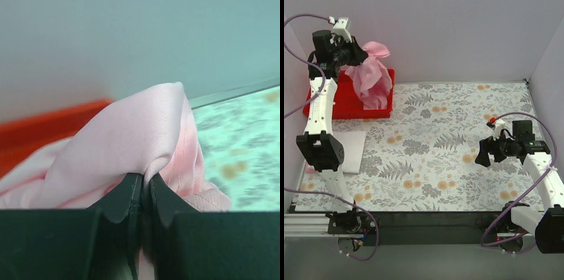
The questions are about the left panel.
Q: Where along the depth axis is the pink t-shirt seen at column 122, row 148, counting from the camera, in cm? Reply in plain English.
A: The estimated depth of the pink t-shirt seen at column 122, row 148 from the camera is 12.9cm.
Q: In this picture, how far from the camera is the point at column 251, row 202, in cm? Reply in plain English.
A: The point at column 251, row 202 is at a depth of 50.3cm.
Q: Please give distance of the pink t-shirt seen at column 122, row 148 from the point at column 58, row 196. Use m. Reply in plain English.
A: A string stretched from the pink t-shirt seen at column 122, row 148 to the point at column 58, row 196 would measure 0.059m.
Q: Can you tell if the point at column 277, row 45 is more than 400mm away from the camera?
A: Yes
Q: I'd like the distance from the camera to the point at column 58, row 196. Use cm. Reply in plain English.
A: Seen from the camera, the point at column 58, row 196 lies at a depth of 15.2cm.
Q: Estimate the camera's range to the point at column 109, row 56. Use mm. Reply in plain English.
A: The z-distance from the camera to the point at column 109, row 56 is 348mm.
